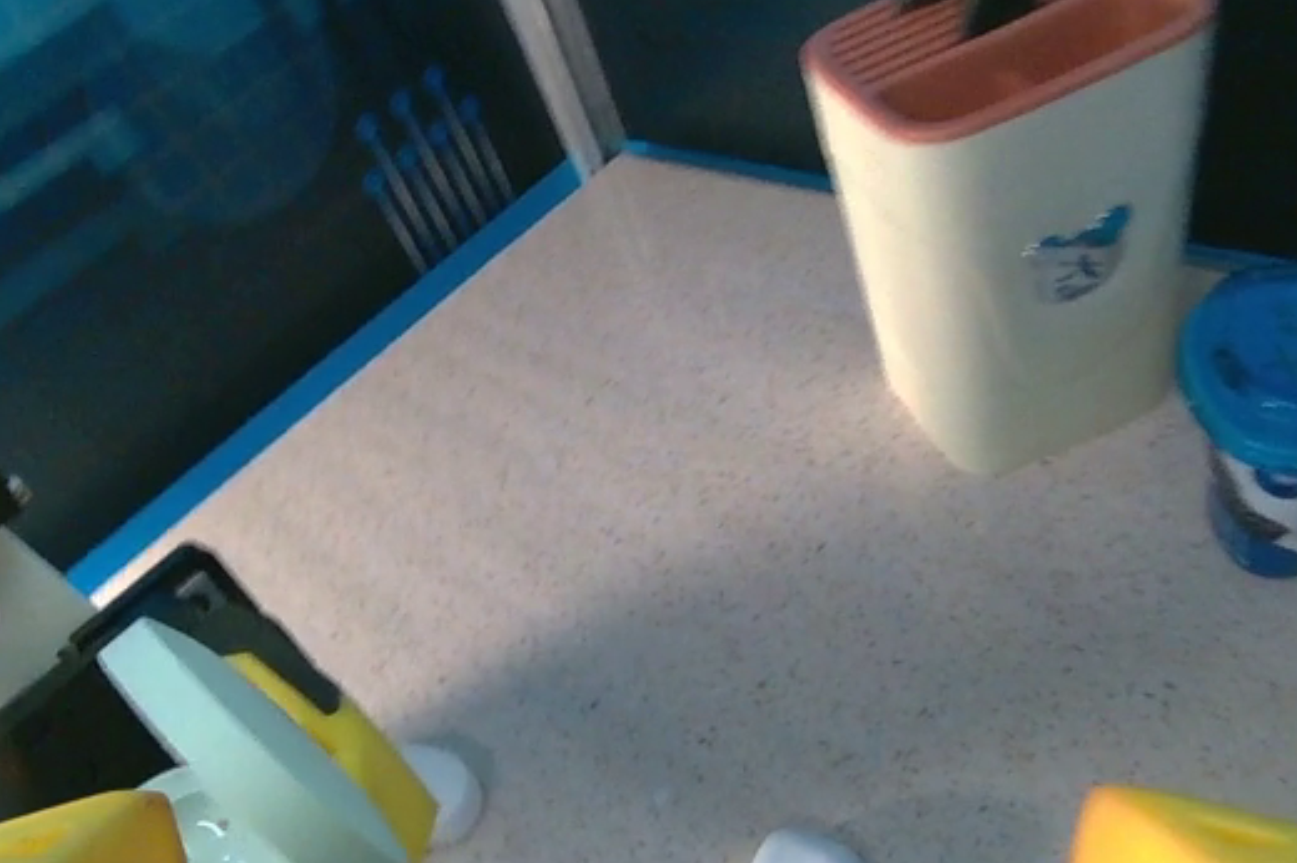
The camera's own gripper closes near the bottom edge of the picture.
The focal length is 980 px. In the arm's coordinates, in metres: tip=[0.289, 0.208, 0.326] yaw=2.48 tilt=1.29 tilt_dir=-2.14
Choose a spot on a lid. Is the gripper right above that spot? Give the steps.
Lid: pixel (1290, 387)
Where the gripper would land: below the image
Offset right in the image ≈ 0.194 m
Offset up in the image ≈ 0.238 m
Image right, in the arm's axes = (cos(yaw), sin(yaw)) = (cos(2.48), sin(2.48)) = (-0.789, 0.614)
Image up, in the arm's axes = (-sin(yaw), cos(yaw)) = (-0.614, -0.789)
Move = offset right * image right + offset up * image up = 0.194 * (-0.789, 0.614) + 0.238 * (-0.614, -0.789) = (-0.299, -0.069) m
Target = tip + move = (0.289, 0.208) + (-0.299, -0.069) = (-0.010, 0.139) m
Length of the move = sqrt((-0.299)^2 + (-0.069)^2) = 0.307 m
Lined up (within 0.02 m)? 0.307 >= 0.02, so no
